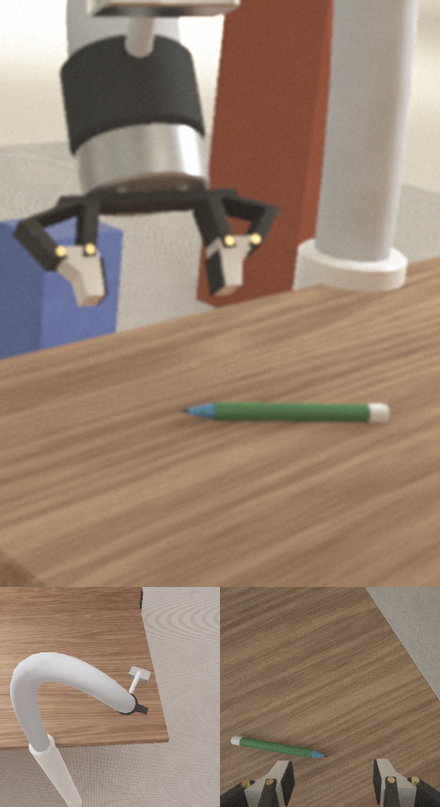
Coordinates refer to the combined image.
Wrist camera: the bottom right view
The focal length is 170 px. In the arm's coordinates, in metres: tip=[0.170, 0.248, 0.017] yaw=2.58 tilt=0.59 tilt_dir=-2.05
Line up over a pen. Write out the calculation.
Pen: at (276, 747)
Spot straight below the gripper: (340, 760)
Error right in the image ≈ -0.074 m
Error up in the image ≈ 0.016 m
Image right, in the arm's axes = (cos(yaw), sin(yaw)) = (cos(2.58), sin(2.58)) = (-0.846, 0.533)
Image up, in the arm's axes = (-sin(yaw), cos(yaw)) = (-0.533, -0.846)
Move = error right * image right + error up * image up = -0.074 * (-0.846, 0.533) + 0.016 * (-0.533, -0.846) = (0.054, -0.053) m
Target = tip + move = (0.170, 0.248) + (0.054, -0.053) = (0.224, 0.195) m
Distance to move = sqrt(0.054^2 + (-0.053)^2) = 0.076 m
Lined up already (within 0.02 m)? 0.076 >= 0.02, so no
